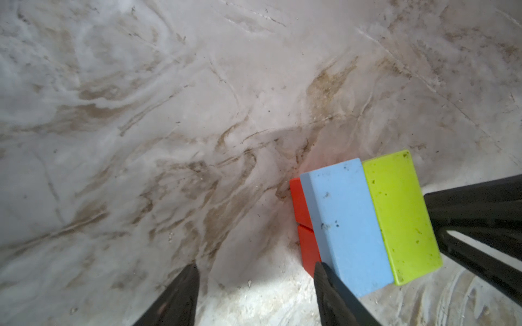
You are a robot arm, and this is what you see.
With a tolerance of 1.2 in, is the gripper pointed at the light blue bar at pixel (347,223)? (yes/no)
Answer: no
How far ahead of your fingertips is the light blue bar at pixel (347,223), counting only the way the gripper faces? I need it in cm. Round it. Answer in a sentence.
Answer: Moving straight along its axis, the tool tip reaches the level of the light blue bar at pixel (347,223) after 1 cm.
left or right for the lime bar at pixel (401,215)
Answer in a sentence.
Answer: The lime bar at pixel (401,215) lies to the gripper's right.
